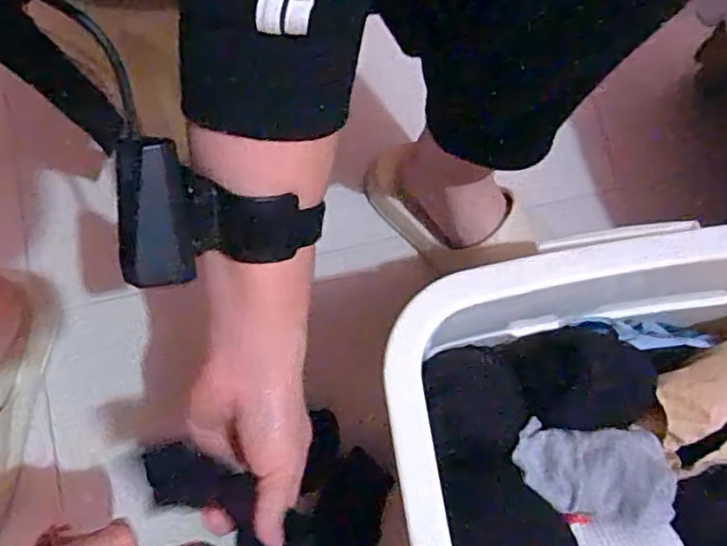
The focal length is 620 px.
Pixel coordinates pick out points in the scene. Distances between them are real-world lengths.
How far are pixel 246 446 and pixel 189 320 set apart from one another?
0.834ft

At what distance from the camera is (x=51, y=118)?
2.132 feet

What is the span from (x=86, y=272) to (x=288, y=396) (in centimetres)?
34.4

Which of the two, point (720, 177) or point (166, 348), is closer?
point (166, 348)

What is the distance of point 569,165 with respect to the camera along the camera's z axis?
64.4cm

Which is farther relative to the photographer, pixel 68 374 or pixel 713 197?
pixel 713 197

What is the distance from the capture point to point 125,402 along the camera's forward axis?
1.843ft

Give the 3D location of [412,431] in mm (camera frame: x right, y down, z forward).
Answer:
(24, 79, 301)

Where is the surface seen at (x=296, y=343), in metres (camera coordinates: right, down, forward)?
(-0.038, 0.041, 0.347)

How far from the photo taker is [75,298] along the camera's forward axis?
593mm

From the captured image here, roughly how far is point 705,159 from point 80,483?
2.283 ft

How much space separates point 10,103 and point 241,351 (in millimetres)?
460

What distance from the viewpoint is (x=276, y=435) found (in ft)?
1.14

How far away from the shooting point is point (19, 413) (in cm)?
53.3

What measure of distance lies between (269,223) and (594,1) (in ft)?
0.65

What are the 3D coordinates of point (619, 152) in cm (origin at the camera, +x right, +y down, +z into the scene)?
(32.2, -14.8, 79.2)

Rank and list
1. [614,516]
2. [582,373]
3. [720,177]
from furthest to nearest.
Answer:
[720,177]
[582,373]
[614,516]

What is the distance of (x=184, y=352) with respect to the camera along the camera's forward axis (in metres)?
0.57

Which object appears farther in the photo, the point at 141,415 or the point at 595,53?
the point at 141,415

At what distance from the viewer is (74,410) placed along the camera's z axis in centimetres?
55.8

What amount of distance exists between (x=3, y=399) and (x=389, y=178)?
1.287ft

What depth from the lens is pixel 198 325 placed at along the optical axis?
1.888 feet

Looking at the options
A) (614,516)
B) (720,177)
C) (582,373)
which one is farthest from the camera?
(720,177)
